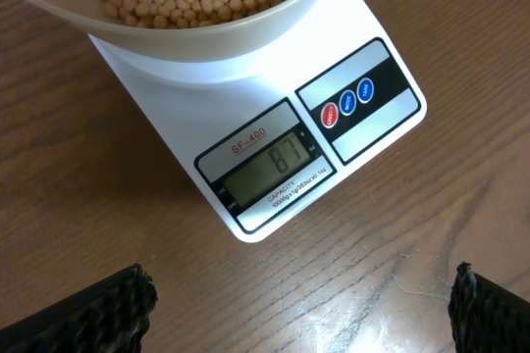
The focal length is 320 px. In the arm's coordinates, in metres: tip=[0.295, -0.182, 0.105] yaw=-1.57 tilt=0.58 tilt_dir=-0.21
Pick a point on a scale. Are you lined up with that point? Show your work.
Scale: at (381, 118)
Spot straight below the gripper: (278, 248)
Offset right in the picture ≈ 0.065 m
Offset up in the picture ≈ 0.086 m
Picture right, in the arm's axes = (cos(yaw), sin(yaw)) = (cos(-1.57), sin(-1.57)) = (0.001, -1.000)
Picture up, in the arm's axes = (-sin(yaw), cos(yaw)) = (1.000, 0.001)
Move = offset right × picture right + offset up × picture up = 0.065 × (0.001, -1.000) + 0.086 × (1.000, 0.001) = (0.086, -0.065) m
Target = tip + move = (0.295, -0.182) + (0.086, -0.065) = (0.381, -0.247) m
Length of the move = √(0.086² + (-0.065)²) = 0.108 m
Lined up (within 0.02 m)? 0.108 ≥ 0.02, so no
